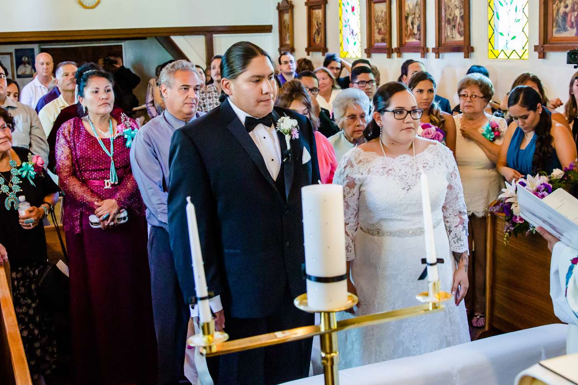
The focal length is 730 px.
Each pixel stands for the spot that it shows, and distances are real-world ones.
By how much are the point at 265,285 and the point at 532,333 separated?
0.94 m

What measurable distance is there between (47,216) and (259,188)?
10.4 ft

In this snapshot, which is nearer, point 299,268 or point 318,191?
point 318,191

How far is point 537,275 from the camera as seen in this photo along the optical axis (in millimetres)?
4121

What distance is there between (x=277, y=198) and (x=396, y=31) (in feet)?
25.8

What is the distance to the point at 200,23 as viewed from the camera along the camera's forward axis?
14.1 meters

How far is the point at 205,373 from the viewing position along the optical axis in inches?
133

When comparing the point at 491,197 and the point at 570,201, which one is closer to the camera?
the point at 570,201

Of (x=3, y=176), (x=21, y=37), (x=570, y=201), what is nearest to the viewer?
(x=570, y=201)

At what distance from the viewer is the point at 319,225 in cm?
108

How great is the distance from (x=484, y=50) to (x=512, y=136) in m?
4.01

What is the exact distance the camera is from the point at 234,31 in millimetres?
14361

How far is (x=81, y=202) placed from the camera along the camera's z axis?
3.88 m

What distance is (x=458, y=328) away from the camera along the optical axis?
3.15 metres

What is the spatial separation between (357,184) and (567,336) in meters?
1.00

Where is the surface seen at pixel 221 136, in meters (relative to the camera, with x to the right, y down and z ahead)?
(-0.24, -0.20, 2.63)

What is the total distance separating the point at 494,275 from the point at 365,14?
712 cm

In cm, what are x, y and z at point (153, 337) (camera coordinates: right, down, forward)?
(-75, 80, 416)

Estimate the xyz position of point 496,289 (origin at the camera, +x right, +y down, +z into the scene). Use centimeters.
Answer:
(129, 60, 454)

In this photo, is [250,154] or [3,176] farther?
[3,176]

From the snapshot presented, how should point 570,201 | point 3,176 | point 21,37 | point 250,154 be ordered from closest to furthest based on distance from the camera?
point 570,201, point 250,154, point 3,176, point 21,37

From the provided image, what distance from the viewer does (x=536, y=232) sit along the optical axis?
4.04 m

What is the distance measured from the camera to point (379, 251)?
3049 millimetres
